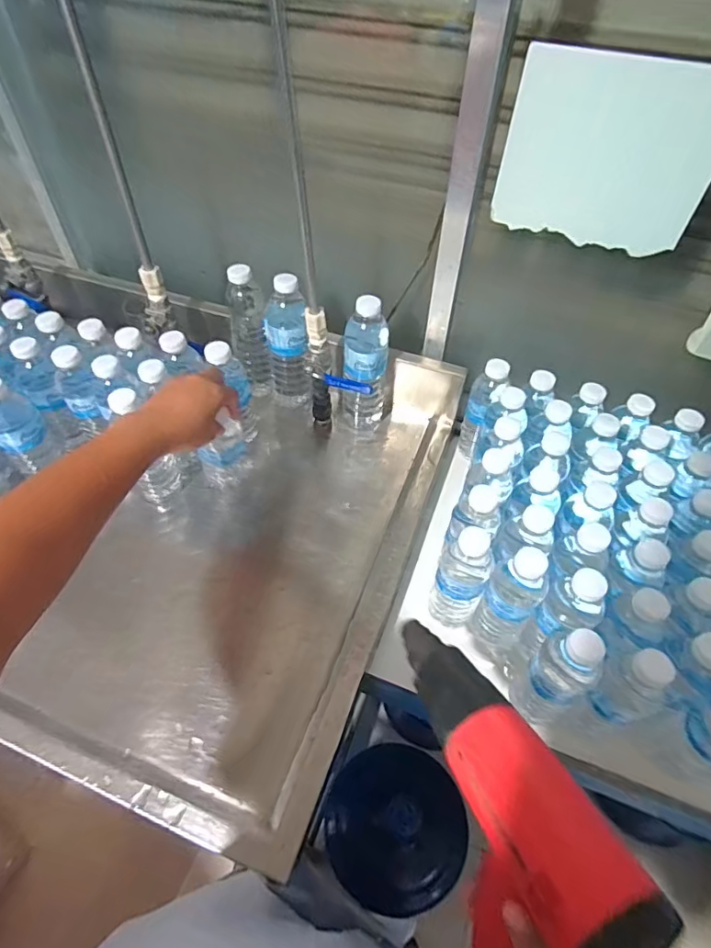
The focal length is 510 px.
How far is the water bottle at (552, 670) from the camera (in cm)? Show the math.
Edges: (516, 709), (602, 638)
Physical span ≈ 11.1 cm
Span in the image = √((602 - 516)² + (709 - 638)²) = 112 px
Depth = focal length × physical span / span in the image = 510 × 11.1 / 112 = 50.5 cm
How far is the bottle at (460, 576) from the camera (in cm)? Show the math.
Edges: (476, 526), (447, 627)
Physical span ≈ 12.0 cm
Span in the image = √((476 - 447)² + (627 - 526)²) = 105 px
Depth = focal length × physical span / span in the image = 510 × 12.0 / 105 = 58.3 cm
